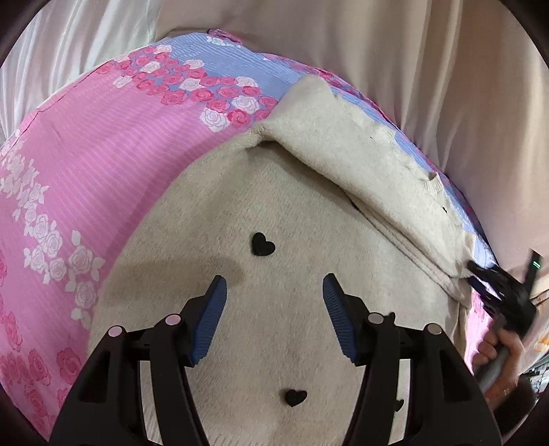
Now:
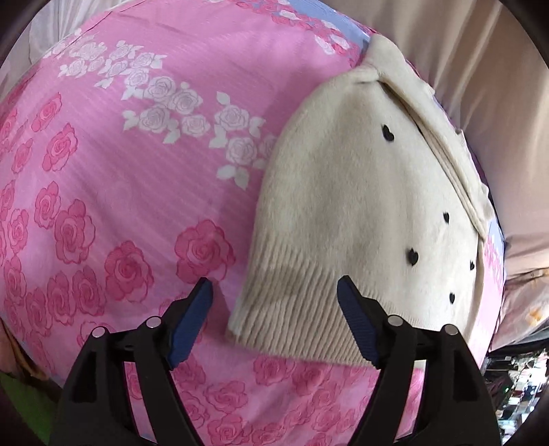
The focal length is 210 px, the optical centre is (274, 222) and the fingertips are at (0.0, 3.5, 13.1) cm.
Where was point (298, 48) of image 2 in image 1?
[170, 139]
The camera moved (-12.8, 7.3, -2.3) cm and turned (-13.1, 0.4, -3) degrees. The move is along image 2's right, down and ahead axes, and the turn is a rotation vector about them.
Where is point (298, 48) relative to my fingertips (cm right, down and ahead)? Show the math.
Match in image 1: (170, 139)
Lens distortion: too large to triangulate
Estimated depth ≈ 18.0 cm
Right of the camera ≈ 2.8 cm
Down from the camera ≈ -20.2 cm
From the fingertips = (right, down, depth) − fingertips = (2.8, -20.2, 18.0) − (0.0, 3.5, 13.1) = (2.8, -23.7, 4.9) cm
Is that point where the fingertips would close? no
